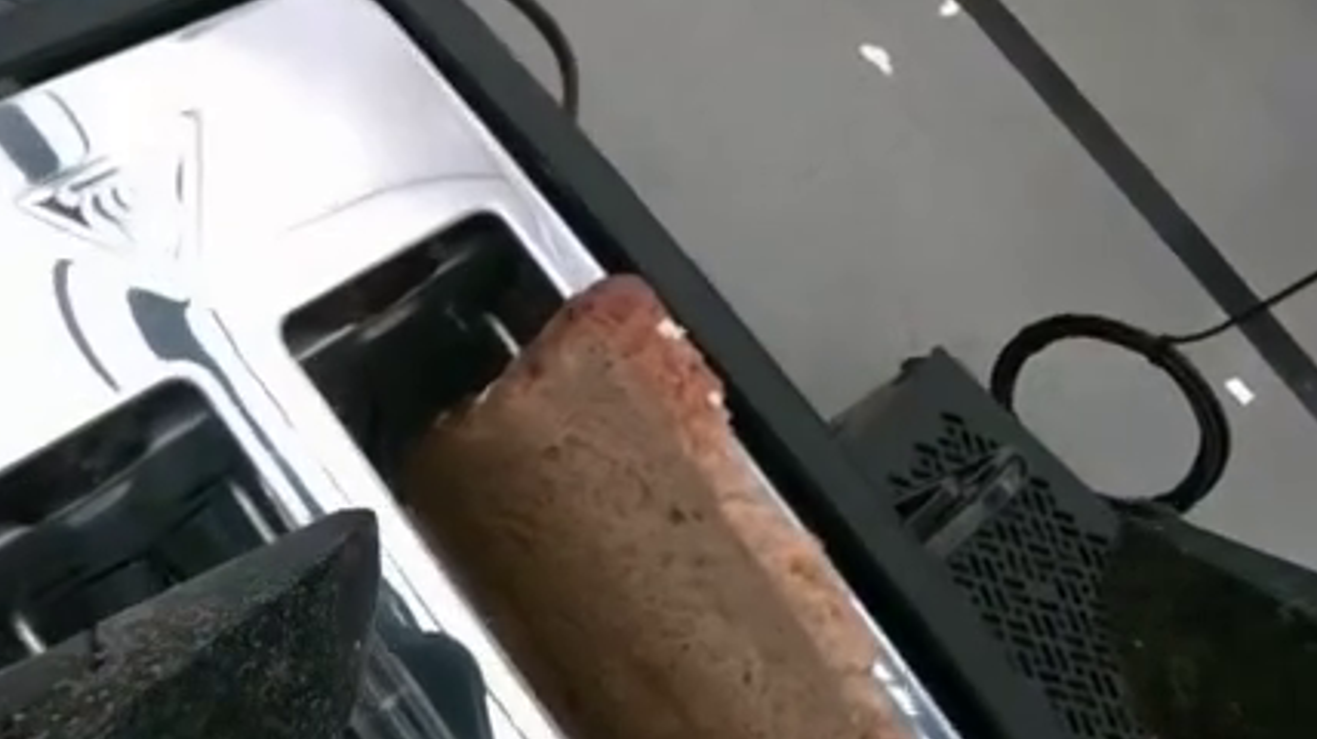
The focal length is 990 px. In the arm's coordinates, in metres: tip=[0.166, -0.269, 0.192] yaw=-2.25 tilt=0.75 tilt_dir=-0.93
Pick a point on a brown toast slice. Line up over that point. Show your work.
Brown toast slice: at (681, 583)
Going straight down, the gripper lands at: (699, 562)
Gap right in the picture: about -0.002 m
Gap up in the picture: about -0.001 m
Picture right, in the arm's axes = (cos(yaw), sin(yaw)) = (cos(-2.25), sin(-2.25)) = (-0.628, -0.778)
Picture up, in the arm's axes = (-sin(yaw), cos(yaw)) = (0.778, -0.628)
Move = gap right * picture right + gap up * picture up = -0.002 * (-0.628, -0.778) + (-0.001) * (0.778, -0.628) = (0.000, 0.002) m
Goal = tip + move = (0.166, -0.269) + (0.000, 0.002) = (0.166, -0.267) m
Distance to move = sqrt(0.000^2 + 0.002^2) = 0.002 m
Lined up already (within 0.02 m)? 0.002 < 0.02, so yes
